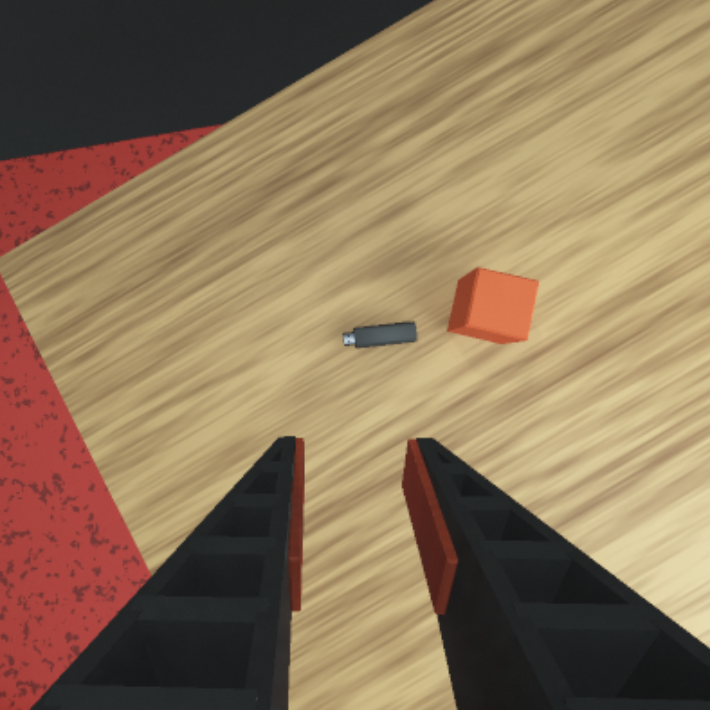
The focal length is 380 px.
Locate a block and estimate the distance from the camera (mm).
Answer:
(492,307), 218 mm

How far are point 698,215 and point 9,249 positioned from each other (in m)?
0.45

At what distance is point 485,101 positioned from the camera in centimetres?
25.6

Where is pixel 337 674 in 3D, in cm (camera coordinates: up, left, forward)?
(-18.4, 1.4, 23.9)

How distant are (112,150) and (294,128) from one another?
0.414 ft

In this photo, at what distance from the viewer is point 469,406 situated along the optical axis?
0.820 feet

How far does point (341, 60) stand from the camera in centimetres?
24.9

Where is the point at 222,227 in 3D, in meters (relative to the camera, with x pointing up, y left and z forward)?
(0.086, 0.090, 0.239)

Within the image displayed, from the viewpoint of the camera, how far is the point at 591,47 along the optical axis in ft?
0.86

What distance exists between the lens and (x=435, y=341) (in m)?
0.25

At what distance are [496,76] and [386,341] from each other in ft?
0.63

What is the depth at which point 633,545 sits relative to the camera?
0.26m

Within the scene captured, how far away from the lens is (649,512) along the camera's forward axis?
0.26m

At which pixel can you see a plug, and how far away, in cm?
(381, 334), 24.0 cm

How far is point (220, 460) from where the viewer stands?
9.29 inches

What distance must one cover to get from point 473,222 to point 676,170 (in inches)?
5.14
